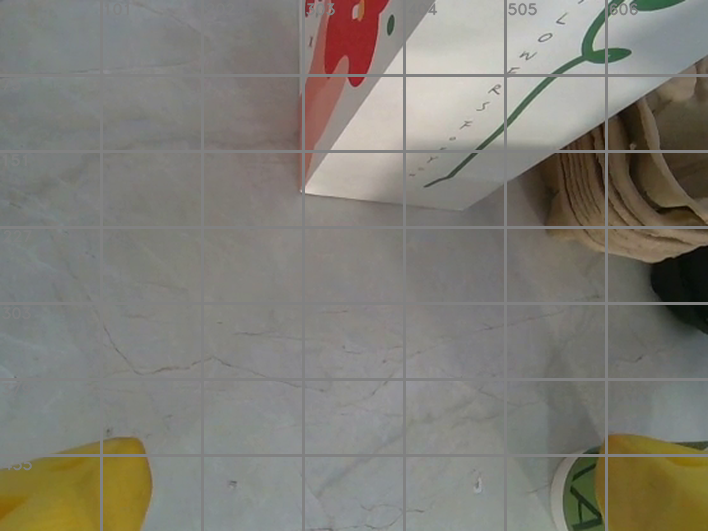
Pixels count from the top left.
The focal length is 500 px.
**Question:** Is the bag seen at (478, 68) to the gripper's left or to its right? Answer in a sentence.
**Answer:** Relative to the end effector, the bag seen at (478, 68) falls on the right.

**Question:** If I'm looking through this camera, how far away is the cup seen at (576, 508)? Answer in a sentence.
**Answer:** Looking through the camera, the cup seen at (576, 508) is about 27.7 centimetres away.

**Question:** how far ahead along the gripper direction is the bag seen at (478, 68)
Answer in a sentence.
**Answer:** The fingertips would draw level with the bag seen at (478, 68) after a forward move of 13.1 centimetres.

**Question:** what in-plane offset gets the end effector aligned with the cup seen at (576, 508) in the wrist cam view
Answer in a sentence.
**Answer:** For a straight-on approach to the cup seen at (576, 508), shift the end effector 11.6 centimetres to the right and 16.7 centimetres down.

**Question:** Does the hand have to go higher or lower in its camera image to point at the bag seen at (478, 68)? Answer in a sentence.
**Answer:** In the wrist camera frame, the gripper points at the bag seen at (478, 68) by going up.

